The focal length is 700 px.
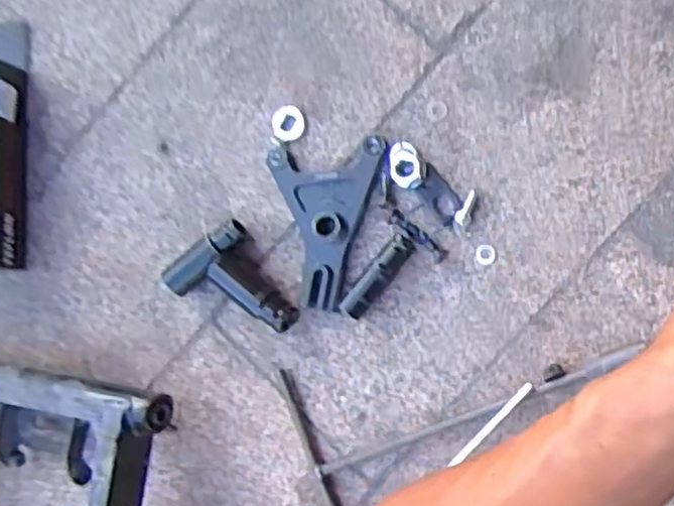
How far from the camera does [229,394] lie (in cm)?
61.7

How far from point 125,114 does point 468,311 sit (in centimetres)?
35.2

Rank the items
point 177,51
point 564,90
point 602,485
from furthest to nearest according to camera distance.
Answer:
point 177,51 > point 564,90 > point 602,485

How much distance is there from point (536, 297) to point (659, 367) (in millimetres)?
290

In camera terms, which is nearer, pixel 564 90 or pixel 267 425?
pixel 564 90

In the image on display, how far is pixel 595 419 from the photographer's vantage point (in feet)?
0.830

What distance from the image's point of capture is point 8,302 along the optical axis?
0.698 meters

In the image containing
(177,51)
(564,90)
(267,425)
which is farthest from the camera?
(177,51)

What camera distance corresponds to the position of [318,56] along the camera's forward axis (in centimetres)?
61.8

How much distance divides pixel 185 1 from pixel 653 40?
39.9 cm

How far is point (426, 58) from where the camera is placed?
0.578m

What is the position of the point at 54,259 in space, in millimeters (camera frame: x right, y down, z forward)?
(-240, 9, 692)

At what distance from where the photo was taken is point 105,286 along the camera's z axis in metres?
0.671

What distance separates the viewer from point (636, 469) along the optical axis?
0.246 metres

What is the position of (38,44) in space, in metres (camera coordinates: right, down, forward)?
(-0.253, -0.182, 0.709)

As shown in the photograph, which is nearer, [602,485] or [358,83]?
[602,485]

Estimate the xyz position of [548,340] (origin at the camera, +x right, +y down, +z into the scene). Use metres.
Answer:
(0.167, 0.069, 0.523)

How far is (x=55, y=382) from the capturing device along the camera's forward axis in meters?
0.620

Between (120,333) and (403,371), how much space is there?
0.258 meters

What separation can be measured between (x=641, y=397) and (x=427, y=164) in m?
0.350

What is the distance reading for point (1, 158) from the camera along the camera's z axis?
681 millimetres

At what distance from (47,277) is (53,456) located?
0.158 metres

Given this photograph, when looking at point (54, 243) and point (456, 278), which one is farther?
point (54, 243)
